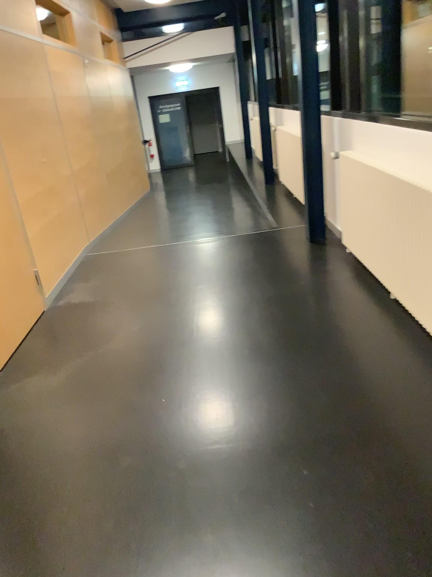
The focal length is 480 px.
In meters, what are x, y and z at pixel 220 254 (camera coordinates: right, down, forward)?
(0.05, -0.25, 4.41)

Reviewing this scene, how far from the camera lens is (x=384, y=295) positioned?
3.19 m

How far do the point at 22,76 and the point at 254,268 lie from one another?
2.47 m

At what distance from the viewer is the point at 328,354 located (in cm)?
260

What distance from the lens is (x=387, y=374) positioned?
2.35 meters

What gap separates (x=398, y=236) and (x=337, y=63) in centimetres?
217

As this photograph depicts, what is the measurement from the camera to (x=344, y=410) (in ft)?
7.04

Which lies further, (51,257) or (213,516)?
(51,257)

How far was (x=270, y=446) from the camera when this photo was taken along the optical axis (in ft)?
6.55

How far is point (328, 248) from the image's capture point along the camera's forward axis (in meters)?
4.25

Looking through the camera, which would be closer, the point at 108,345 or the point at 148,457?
the point at 148,457

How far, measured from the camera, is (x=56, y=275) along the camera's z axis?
164 inches

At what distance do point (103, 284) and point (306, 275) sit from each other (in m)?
1.70

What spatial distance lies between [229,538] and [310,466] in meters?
0.43

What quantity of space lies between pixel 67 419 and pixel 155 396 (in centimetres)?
44

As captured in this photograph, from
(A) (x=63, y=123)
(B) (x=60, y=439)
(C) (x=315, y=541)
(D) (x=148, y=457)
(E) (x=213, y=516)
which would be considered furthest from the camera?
(A) (x=63, y=123)

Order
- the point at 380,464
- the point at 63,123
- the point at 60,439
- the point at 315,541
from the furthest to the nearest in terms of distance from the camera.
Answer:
1. the point at 63,123
2. the point at 60,439
3. the point at 380,464
4. the point at 315,541

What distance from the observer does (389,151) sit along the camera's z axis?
295 cm

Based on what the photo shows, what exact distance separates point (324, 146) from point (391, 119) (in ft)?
4.58

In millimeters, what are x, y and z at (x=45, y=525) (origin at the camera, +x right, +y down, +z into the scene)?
(-623, 889, 1754)

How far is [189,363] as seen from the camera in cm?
271

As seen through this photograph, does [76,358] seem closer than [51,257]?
Yes

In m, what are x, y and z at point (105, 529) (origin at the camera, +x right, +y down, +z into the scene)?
(-0.39, 0.88, 1.71)
